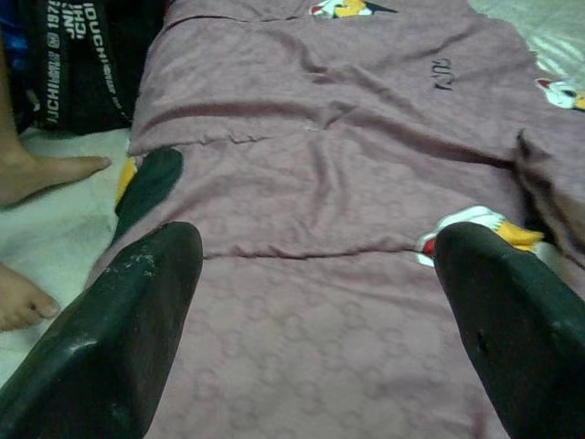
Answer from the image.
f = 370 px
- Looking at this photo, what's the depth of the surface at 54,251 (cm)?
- 76.4 cm
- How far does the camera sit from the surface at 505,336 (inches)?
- 2.7 in
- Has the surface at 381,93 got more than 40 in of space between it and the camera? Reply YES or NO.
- NO
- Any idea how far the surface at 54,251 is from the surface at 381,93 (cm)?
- 72.6 cm
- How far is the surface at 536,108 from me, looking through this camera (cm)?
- 40.7 cm
